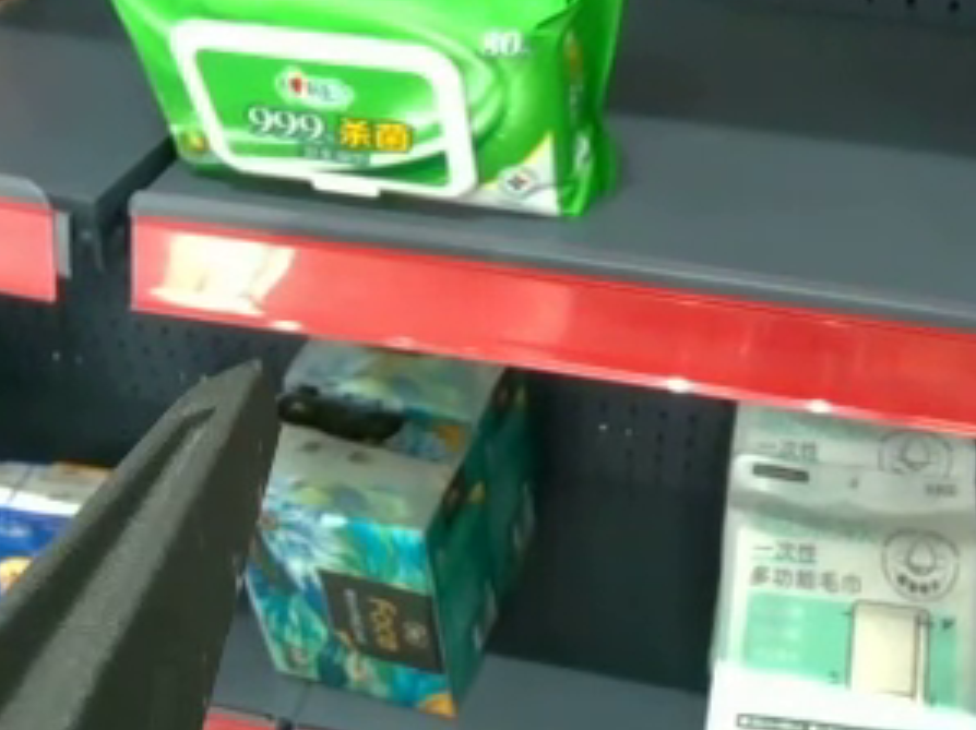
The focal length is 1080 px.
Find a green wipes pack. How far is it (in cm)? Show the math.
Position in the image: (355, 44)
Edges: (134, 49), (608, 70)
Size in the image = √((608 − 134)² + (70 − 49)²) = 474 px
Actual size ≈ 17.7 cm
Distance = focal length × actual size ÷ size in the image = 1080 × 17.7 ÷ 474 = 40.3 cm
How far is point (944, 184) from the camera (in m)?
0.477
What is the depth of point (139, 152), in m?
0.444
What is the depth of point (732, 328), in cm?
40.4
